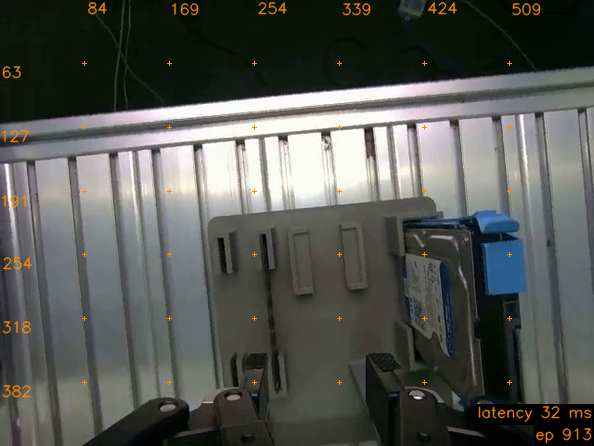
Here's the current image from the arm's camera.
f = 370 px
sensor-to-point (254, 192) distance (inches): 13.5
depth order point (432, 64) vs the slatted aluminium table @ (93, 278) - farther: point (432, 64)
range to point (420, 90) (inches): 13.3
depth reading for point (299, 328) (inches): 13.1
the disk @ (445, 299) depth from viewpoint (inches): 8.8
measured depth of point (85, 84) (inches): 45.5
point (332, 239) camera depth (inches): 13.0
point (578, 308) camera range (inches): 13.3
